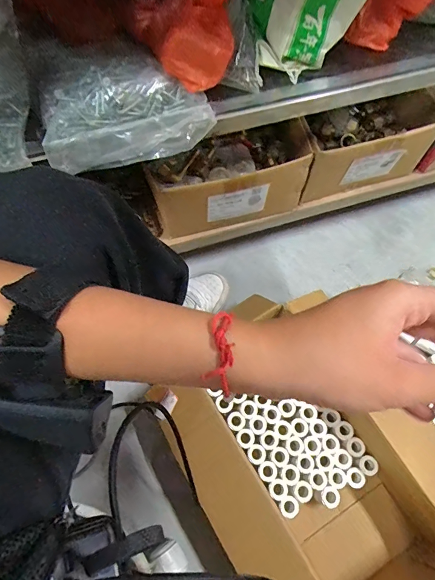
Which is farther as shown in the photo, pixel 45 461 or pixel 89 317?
pixel 45 461

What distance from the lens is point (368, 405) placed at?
160 mm

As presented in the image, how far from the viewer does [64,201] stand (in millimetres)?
380

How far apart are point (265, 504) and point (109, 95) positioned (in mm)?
516

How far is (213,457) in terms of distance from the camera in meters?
0.502

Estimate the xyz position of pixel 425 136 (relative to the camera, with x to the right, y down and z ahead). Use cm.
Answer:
(30.2, -22.3, 54.8)

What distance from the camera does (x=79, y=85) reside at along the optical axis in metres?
0.340

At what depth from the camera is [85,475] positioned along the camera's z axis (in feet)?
1.843

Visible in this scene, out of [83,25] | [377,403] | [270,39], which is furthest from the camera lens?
[270,39]

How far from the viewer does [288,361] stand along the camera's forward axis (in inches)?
6.37

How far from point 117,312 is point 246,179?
1.282 ft

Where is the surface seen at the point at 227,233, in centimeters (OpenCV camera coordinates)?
(1.7, -9.3, 62.7)

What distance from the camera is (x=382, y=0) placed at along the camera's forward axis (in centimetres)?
40.8

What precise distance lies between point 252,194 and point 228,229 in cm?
8.4

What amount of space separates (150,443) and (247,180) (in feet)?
1.363

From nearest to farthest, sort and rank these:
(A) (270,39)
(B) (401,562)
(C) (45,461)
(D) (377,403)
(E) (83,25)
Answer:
(D) (377,403) < (C) (45,461) < (E) (83,25) < (A) (270,39) < (B) (401,562)

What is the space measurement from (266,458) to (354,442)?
131 mm

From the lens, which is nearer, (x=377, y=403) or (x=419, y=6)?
(x=377, y=403)

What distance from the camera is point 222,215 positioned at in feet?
1.850

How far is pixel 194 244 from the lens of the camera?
2.062 feet

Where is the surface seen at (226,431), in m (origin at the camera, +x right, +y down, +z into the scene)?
(0.012, 0.192, 0.512)

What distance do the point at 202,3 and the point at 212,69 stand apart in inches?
2.12

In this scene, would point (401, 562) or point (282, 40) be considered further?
point (401, 562)
